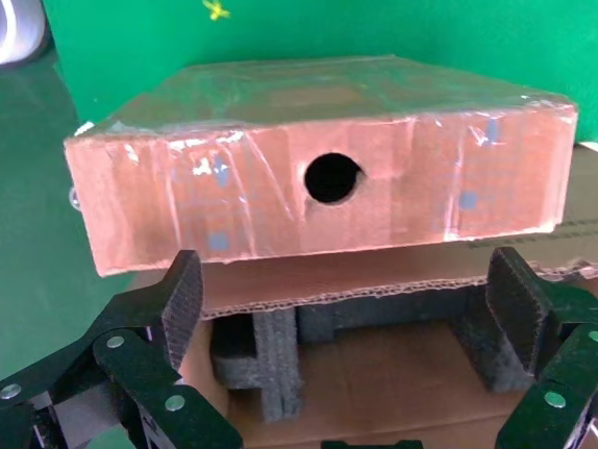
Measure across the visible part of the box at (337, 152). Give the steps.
Real size ≈ 18.4 cm
Edges: (73, 178), (574, 129)
Size in the image = sqrt((574 - 73)^2 + (178 - 129)^2) = 503 px
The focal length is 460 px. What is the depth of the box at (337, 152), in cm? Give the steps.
Distance from the camera = focal length * real size / size in the image = 460 * 18.4 / 503 = 16.8 cm
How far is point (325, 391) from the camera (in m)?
0.50
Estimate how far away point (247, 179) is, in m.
0.17
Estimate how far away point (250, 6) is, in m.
0.35
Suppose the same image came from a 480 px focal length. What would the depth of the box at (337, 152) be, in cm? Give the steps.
Distance from the camera = focal length * real size / size in the image = 480 * 18.4 / 503 = 17.6 cm
